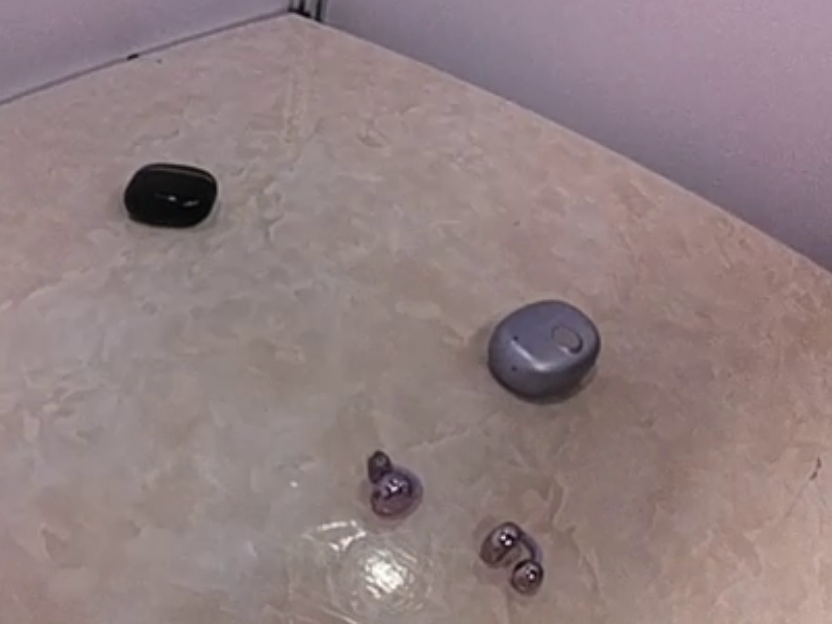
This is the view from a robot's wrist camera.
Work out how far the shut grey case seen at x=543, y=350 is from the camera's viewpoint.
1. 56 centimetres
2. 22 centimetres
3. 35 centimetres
3
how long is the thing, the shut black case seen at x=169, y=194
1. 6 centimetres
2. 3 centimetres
1
